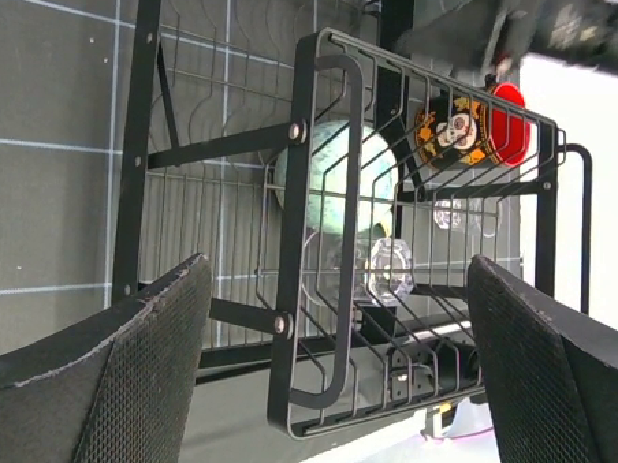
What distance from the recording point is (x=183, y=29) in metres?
0.483

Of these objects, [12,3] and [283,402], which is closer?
[283,402]

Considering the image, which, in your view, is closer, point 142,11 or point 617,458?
point 617,458

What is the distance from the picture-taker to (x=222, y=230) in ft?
1.690

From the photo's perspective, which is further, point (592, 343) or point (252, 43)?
point (252, 43)

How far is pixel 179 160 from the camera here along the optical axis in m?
0.366

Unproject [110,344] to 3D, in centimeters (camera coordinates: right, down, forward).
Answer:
(-3.1, 1.8, 8.9)

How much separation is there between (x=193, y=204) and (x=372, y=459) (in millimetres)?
381

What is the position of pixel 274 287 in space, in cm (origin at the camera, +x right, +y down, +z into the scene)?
(-3.4, 5.6, 55.5)

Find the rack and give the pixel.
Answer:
(163, 73)

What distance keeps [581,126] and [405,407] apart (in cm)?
72.9

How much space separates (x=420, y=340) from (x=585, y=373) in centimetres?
64.7

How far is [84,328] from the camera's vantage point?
9.7cm

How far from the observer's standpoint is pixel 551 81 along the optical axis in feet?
2.922

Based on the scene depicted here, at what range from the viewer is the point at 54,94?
0.418 meters

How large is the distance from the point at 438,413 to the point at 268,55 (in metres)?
0.515

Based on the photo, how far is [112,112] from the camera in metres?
0.447

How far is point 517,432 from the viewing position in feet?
0.346
